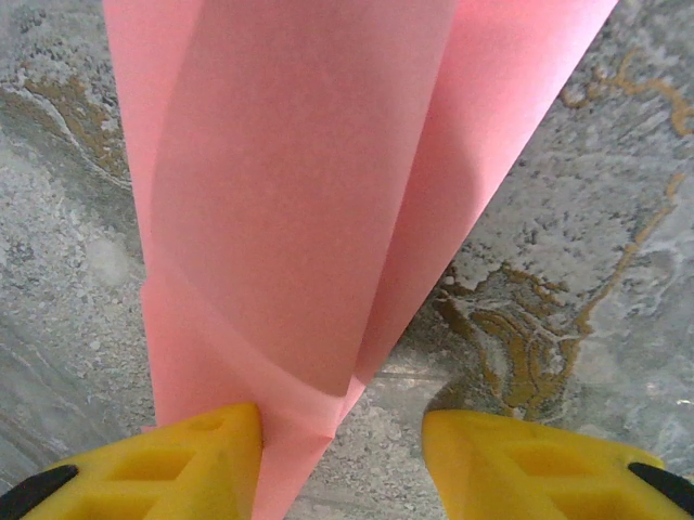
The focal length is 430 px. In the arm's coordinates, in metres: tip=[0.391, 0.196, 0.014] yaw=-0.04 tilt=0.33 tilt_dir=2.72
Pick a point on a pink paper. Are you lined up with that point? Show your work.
Pink paper: pixel (321, 146)
Where the gripper would land: (355, 415)
Gap right in the picture ≈ -0.003 m
Gap up in the picture ≈ 0.059 m
Picture right, in the arm's axes = (cos(yaw), sin(yaw)) = (cos(-0.04), sin(-0.04)) = (0.999, -0.040)
Picture up, in the arm's axes = (-sin(yaw), cos(yaw)) = (0.040, 0.999)
Move = gap right × picture right + gap up × picture up = -0.003 × (0.999, -0.040) + 0.059 × (0.040, 0.999) = (-0.001, 0.059) m
New position = tip + move = (0.391, 0.196) + (-0.001, 0.059) = (0.390, 0.255) m
Length of the move = √((-0.001)² + 0.059²) = 0.059 m
Lined up (within 0.02 m)? 0.059 ≥ 0.02, so no
